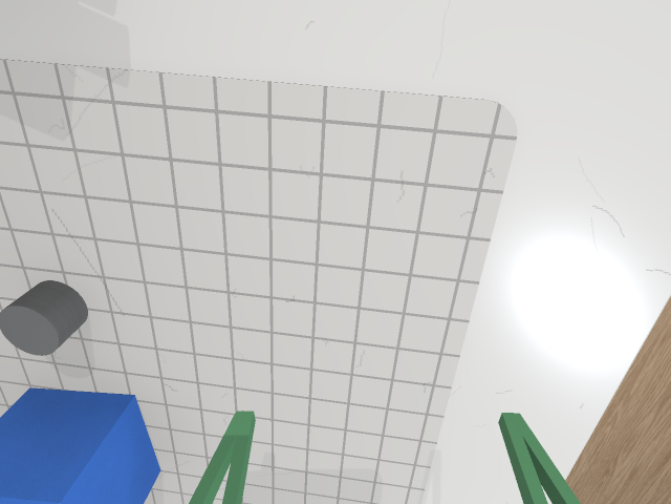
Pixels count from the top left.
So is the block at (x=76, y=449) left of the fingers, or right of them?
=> Left
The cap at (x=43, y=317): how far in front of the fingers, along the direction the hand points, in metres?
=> ~0.039 m
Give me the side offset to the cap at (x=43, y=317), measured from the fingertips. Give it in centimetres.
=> 11.0 cm left
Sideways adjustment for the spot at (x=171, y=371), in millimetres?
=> 78 mm left
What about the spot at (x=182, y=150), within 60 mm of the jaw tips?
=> Nope
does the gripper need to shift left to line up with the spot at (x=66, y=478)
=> Yep
